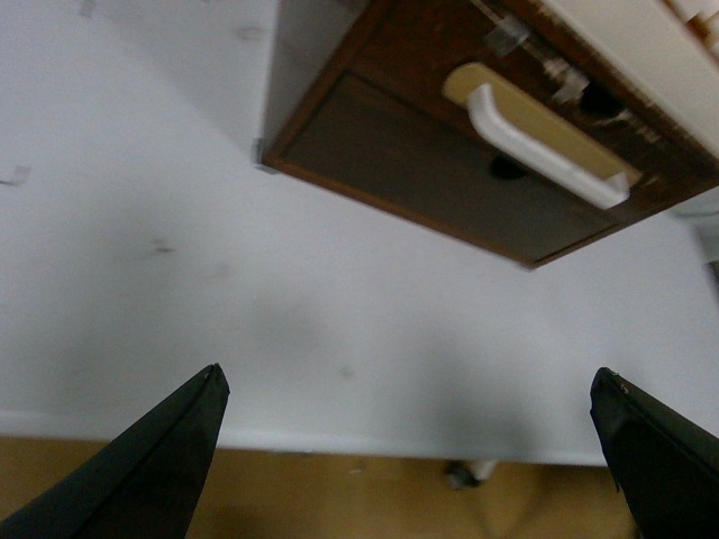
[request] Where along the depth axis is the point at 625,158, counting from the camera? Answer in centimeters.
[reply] The point at 625,158 sits about 35 centimeters away.
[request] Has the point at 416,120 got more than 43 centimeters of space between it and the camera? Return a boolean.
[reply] False
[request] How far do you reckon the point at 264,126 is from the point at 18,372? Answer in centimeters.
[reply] Somewhere around 24 centimeters.
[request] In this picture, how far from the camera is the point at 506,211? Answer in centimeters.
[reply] 42 centimeters from the camera.
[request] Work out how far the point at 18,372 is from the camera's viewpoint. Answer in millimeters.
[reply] It's about 238 millimeters away.
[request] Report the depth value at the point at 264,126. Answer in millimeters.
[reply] I'd estimate 372 millimeters.
